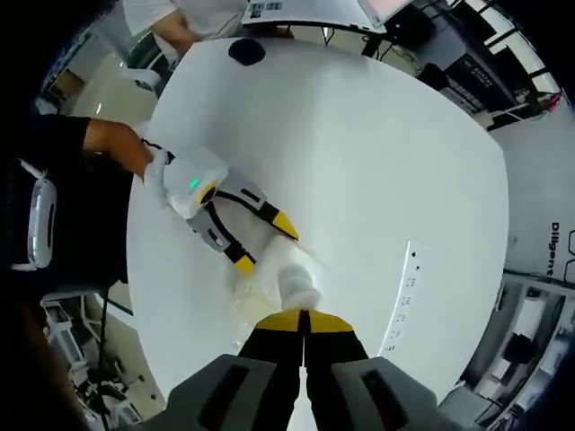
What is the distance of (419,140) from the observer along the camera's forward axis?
31.2 cm

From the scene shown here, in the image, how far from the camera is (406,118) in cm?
30.8

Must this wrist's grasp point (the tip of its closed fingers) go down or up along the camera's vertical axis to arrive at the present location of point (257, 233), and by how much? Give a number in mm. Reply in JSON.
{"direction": "up", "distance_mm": 41}

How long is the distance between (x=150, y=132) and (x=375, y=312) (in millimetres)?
553

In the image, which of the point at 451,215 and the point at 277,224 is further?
the point at 451,215

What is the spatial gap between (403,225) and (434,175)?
14.5 centimetres

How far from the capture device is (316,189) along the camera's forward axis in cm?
28.9

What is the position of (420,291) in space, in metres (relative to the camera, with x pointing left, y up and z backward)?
(-0.259, -0.142, -0.318)

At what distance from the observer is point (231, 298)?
283 mm

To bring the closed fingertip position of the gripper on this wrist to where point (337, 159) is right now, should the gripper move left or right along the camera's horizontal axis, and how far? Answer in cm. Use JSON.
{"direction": "right", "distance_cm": 5.6}

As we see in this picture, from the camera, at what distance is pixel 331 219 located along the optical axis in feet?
0.958

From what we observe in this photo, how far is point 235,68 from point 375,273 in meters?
0.473

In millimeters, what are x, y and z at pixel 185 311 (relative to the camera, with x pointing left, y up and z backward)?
(198, -157, -272)

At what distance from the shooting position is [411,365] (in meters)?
0.323

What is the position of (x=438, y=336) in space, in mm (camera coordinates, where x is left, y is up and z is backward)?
(-382, -302, -331)

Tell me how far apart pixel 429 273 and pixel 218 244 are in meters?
0.400

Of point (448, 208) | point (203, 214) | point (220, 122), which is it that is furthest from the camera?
point (448, 208)

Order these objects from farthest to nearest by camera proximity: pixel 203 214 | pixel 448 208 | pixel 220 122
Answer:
pixel 448 208, pixel 220 122, pixel 203 214

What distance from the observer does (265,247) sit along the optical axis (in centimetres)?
28.2

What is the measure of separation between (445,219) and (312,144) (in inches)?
12.86

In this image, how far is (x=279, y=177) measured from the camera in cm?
28.3

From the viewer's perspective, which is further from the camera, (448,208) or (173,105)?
(448,208)

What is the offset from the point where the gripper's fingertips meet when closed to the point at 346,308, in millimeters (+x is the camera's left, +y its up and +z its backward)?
(-76, -92, -171)

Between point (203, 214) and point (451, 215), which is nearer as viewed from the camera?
point (203, 214)

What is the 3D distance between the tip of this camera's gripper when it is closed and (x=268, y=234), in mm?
166

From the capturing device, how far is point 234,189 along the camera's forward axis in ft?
0.732

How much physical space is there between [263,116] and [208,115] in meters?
0.100
